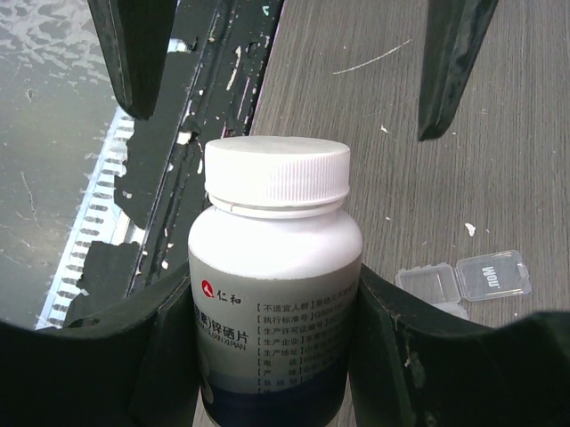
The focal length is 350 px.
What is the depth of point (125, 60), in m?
0.10
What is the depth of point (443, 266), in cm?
24.3
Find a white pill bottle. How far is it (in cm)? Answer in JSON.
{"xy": [276, 246], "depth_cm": 8.2}
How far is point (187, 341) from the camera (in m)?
0.11
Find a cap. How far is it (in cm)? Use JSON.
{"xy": [252, 171], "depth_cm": 8.1}
